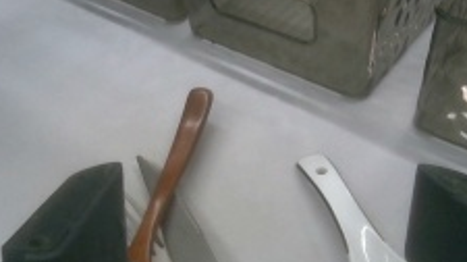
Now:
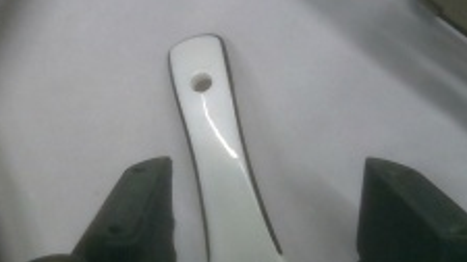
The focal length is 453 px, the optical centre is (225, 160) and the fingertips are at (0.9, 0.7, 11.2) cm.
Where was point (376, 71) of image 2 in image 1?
[408, 163]
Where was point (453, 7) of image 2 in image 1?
[439, 130]
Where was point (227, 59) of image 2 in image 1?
[330, 161]
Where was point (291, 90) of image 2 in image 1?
[366, 175]
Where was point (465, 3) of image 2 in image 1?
[445, 127]
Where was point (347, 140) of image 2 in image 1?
[401, 194]
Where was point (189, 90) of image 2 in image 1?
[316, 174]
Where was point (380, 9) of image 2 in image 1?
[401, 136]
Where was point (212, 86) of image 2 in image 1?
[328, 171]
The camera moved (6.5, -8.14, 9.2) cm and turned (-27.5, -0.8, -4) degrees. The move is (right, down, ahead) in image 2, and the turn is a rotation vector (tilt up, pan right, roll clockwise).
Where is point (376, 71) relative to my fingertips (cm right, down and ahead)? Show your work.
Same point in image 1: (408, 163)
Lens distortion: small
With the camera's turn undone = (408, 163) rotated by (27.5, 0.8, 4) degrees = (445, -57)
Parallax in y = -57 - 71 = -128 px
Pixels from centre = -57 - 160 = -217 px
Depth = (focal length * move down - pixels from centre * move ahead) / parallax = (453 * (-8.14) - (-217) * 9.2) / (-128) = (-3687.42 - (-1996.4)) / (-128) = -1691.02 / (-128) = 13.2 cm
Right of the camera = (x - centre x) * depth / focal length = (376 - 225) * 13.2 / 453 = 4.4 cm
Down from the camera = (y - centre y) * depth / focal length = (71 - 160) * 13.2 / 453 = -2.6 cm
Offset = (right, down, depth) - fingertips = (4.4, -2.6, 13.2) - (0.9, 0.7, 11.2) = (3.5, -3.3, 2.0) cm
Between the fingers? no
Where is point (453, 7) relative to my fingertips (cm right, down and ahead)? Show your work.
Same point in image 1: (439, 130)
Lens distortion: small
With the camera's turn undone = (439, 130) rotated by (27.5, 0.8, 4) degrees = (492, -97)
Parallax in y = -97 - 7 = -104 px
Pixels from centre = -97 - 160 = -257 px
Depth = (focal length * move down - pixels from centre * move ahead) / parallax = (453 * (-8.14) - (-257) * 9.2) / (-104) = (-3687.42 - (-2364.4)) / (-104) = -1323.02 / (-104) = 12.7 cm
Right of the camera = (x - centre x) * depth / focal length = (453 - 225) * 12.7 / 453 = 6.4 cm
Down from the camera = (y - centre y) * depth / focal length = (7 - 160) * 12.7 / 453 = -4.3 cm
Offset = (right, down, depth) - fingertips = (6.4, -4.3, 12.7) - (0.9, 0.7, 11.2) = (5.5, -5.0, 1.5) cm
Between the fingers? no
